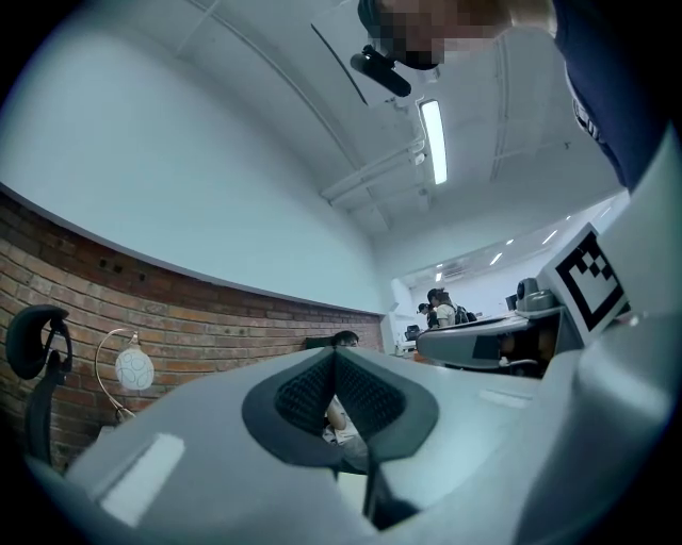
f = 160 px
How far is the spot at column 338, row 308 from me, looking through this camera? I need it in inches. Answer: Around 64.0 in.
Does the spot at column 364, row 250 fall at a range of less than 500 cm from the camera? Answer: Yes.
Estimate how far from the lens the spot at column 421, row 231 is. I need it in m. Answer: Around 3.043 m.
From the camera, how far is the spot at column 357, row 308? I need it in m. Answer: Around 1.892 m.
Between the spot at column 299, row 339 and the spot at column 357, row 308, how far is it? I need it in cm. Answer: Around 90.3 cm.
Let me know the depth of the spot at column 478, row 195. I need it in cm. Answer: Around 255.1 cm.
